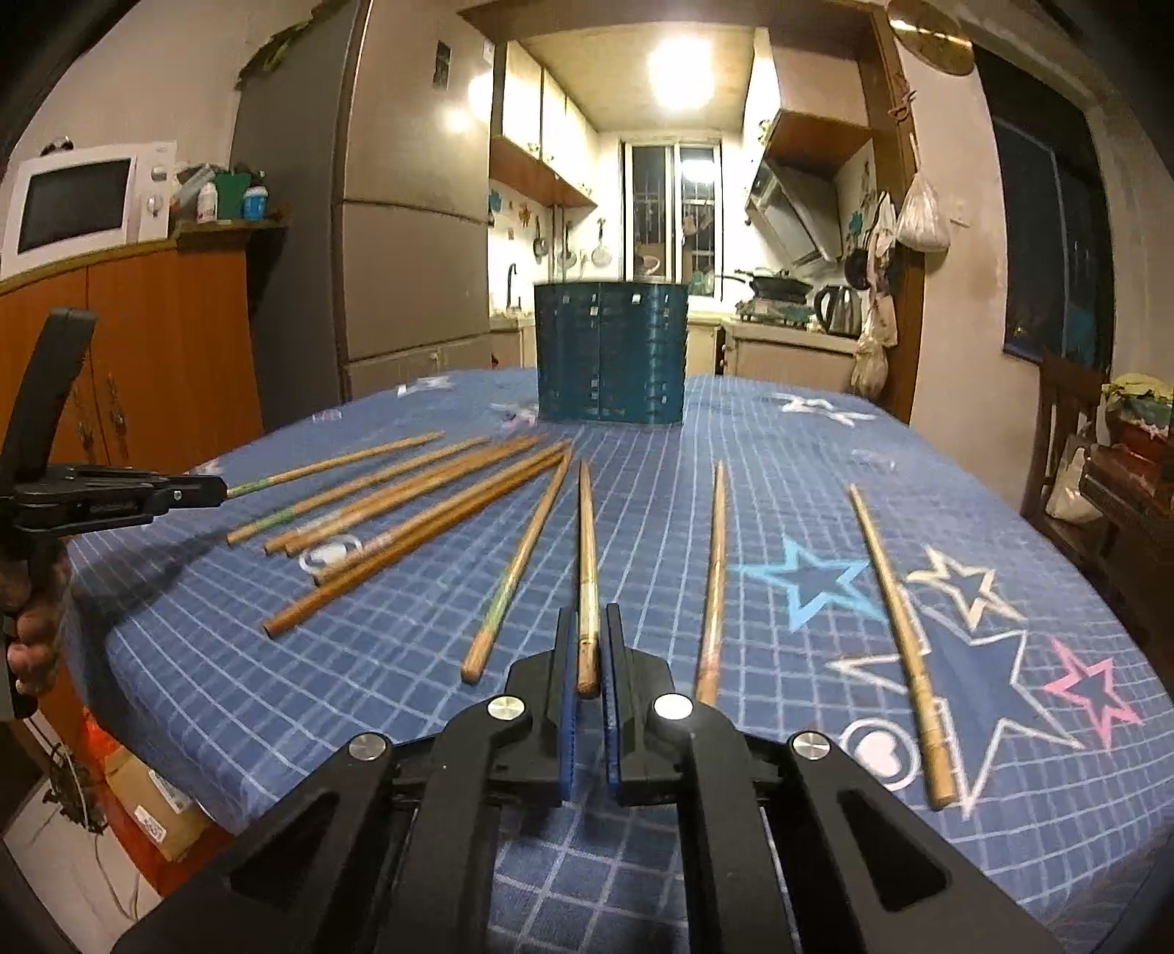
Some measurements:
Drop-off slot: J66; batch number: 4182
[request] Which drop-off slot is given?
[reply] J66
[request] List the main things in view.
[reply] wooden chopsticks, teal container, blue tablecloth, microwave, kettle, grippers
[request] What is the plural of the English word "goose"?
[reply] geese
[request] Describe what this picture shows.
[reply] A black gripper is positioned around one of several wooden chopsticks spread on a blue checked tablecloth, with a teal container and a kitchen behind.
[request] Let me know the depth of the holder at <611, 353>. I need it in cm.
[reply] 39.7
